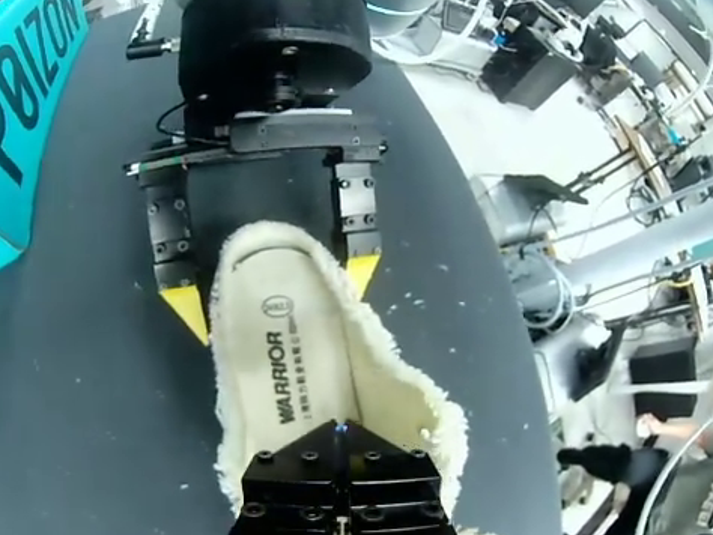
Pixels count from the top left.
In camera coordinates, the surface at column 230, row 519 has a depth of 14.0 centimetres.
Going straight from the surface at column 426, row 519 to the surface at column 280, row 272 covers 14.3 centimetres.
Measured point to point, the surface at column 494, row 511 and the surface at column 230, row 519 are 21.6 centimetres apart.
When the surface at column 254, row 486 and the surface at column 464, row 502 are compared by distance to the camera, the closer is the surface at column 254, row 486.
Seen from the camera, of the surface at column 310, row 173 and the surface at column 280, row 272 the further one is the surface at column 310, row 173.
